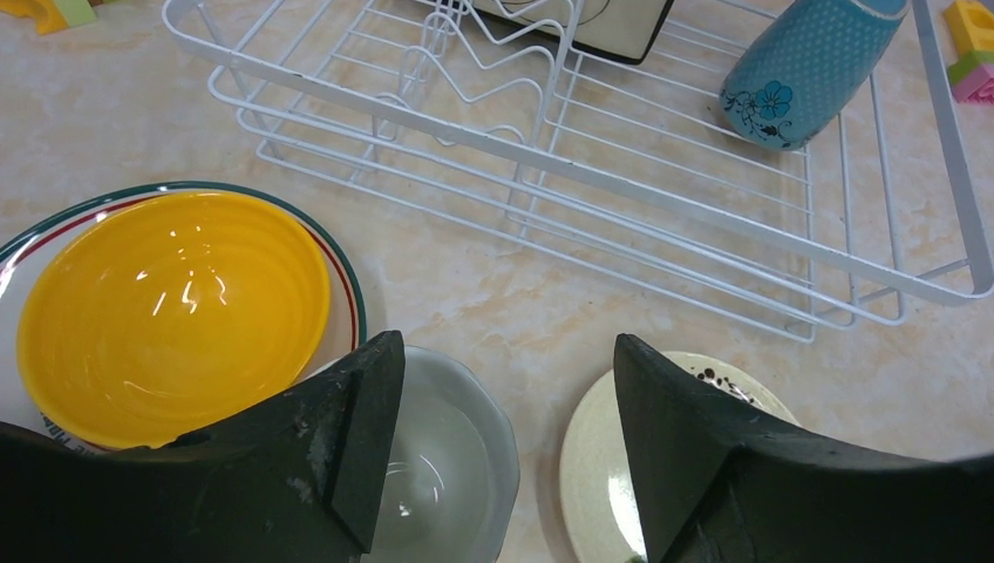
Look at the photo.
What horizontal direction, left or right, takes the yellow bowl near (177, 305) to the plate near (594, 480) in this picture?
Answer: Right.
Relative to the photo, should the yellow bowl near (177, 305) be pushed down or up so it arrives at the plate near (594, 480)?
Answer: Down.
